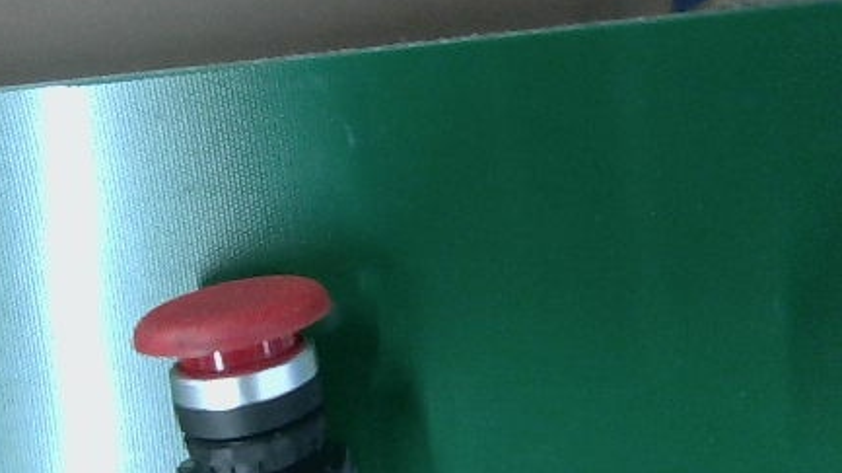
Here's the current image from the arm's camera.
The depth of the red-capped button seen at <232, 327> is 6.8 inches.
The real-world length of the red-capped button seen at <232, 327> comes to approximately 1.5 inches.
